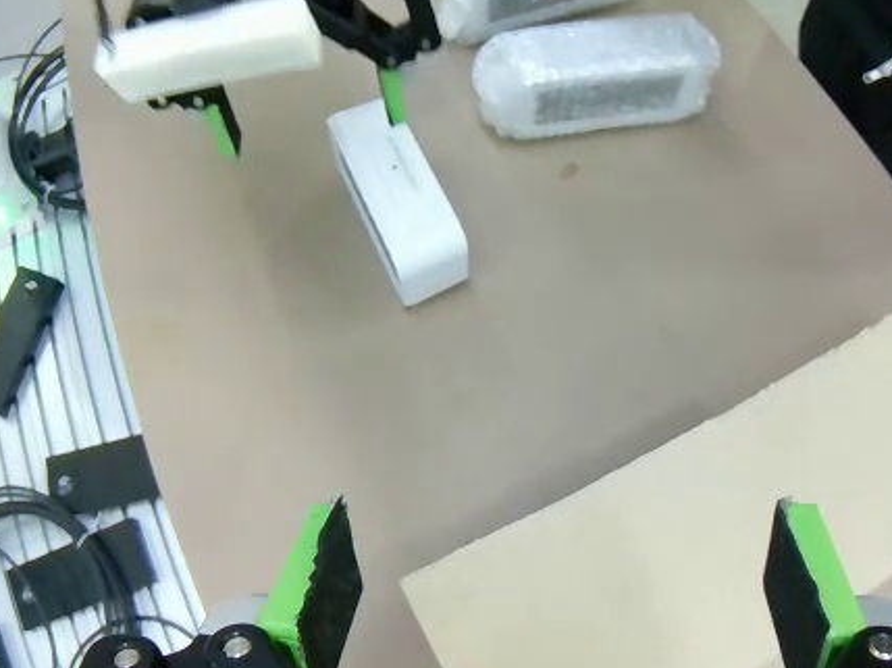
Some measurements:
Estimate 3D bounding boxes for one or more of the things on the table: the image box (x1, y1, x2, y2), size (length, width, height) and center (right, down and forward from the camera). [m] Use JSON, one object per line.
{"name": "white plastic box", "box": [329, 100, 470, 306], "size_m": [0.130, 0.052, 0.071], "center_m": [-0.033, -0.082, 0.499]}
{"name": "bubble-wrapped package", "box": [474, 15, 722, 139], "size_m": [0.173, 0.056, 0.078], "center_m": [0.108, -0.181, 0.522]}

